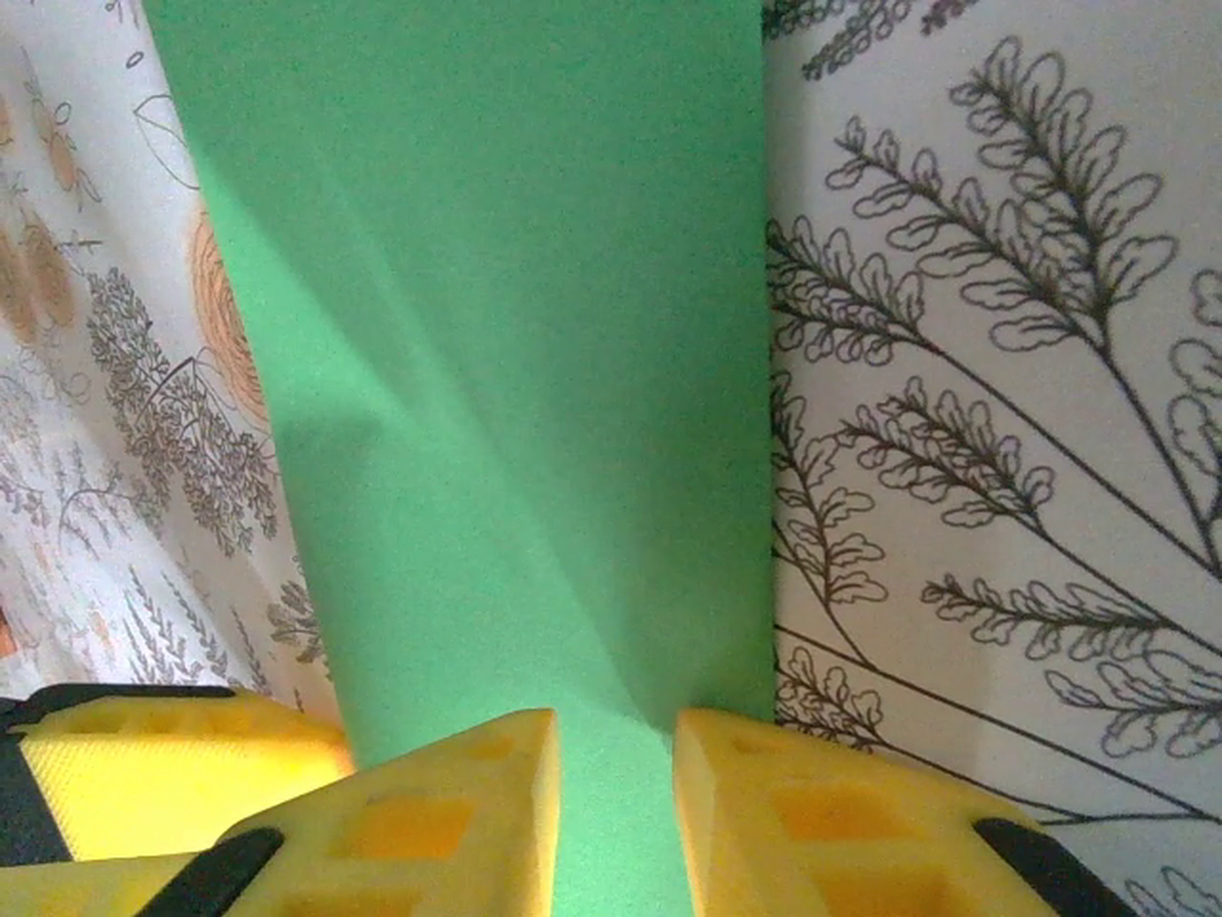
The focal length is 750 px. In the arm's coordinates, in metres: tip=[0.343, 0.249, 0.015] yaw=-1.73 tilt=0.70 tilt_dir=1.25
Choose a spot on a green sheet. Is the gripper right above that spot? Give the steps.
Green sheet: pixel (518, 344)
Going straight down, the gripper lands at: (634, 735)
Gap right in the image: about -0.016 m
Gap up in the image: about 0.048 m
Image right, in the arm's axes = (cos(yaw), sin(yaw)) = (cos(-1.73), sin(-1.73)) = (-0.159, -0.987)
Image up, in the arm's axes = (-sin(yaw), cos(yaw)) = (0.987, -0.159)
Move = gap right * image right + gap up * image up = -0.016 * (-0.159, -0.987) + 0.048 * (0.987, -0.159) = (0.050, 0.008) m
Target = tip + move = (0.343, 0.249) + (0.050, 0.008) = (0.393, 0.257) m
Length of the move = sqrt(0.050^2 + 0.008^2) = 0.051 m
Lined up (within 0.02 m)? 0.051 >= 0.02, so no
